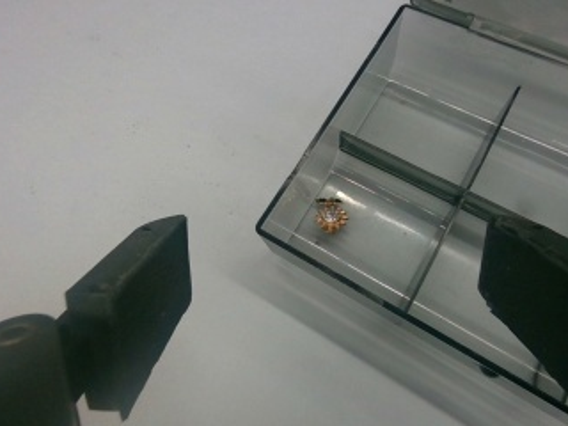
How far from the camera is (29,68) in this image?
248mm

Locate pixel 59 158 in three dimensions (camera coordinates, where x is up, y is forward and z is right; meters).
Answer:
(0.030, 0.220, -0.125)

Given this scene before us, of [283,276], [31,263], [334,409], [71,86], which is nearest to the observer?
[334,409]

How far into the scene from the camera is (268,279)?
0.591ft

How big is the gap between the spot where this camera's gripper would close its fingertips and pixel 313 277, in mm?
69

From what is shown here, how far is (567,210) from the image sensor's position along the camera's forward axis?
169mm

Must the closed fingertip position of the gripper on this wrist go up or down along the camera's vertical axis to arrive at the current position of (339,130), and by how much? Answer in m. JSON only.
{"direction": "up", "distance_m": 0.043}

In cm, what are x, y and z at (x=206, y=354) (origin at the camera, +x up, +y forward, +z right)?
(-6.3, 17.3, -3.4)

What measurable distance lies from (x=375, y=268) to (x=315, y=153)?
60 mm

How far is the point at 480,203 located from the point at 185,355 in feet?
0.49

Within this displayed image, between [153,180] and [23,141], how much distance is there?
88mm

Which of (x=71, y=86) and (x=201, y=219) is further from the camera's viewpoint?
(x=71, y=86)

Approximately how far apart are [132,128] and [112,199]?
4.3 centimetres

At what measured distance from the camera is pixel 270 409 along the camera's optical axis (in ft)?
0.53

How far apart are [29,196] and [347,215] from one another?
17.2 centimetres

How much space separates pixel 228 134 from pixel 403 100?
95mm

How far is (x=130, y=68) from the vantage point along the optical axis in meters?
0.24

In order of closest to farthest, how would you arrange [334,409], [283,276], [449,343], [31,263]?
[449,343]
[334,409]
[283,276]
[31,263]

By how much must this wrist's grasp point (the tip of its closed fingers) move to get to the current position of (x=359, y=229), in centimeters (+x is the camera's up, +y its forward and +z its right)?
(-0.1, 6.8, 2.2)

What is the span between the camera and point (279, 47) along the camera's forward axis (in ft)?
0.74

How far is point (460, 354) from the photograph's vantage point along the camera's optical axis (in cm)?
13.2

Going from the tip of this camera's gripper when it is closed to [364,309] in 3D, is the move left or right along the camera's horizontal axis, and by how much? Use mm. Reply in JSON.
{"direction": "right", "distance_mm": 22}

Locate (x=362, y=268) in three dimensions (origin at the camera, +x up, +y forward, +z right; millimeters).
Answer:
(-25, 174, 36)

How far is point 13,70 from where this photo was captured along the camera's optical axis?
0.25 metres

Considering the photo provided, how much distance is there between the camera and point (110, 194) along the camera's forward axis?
0.681ft

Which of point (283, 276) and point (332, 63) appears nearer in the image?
point (283, 276)

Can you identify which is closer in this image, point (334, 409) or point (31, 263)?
point (334, 409)
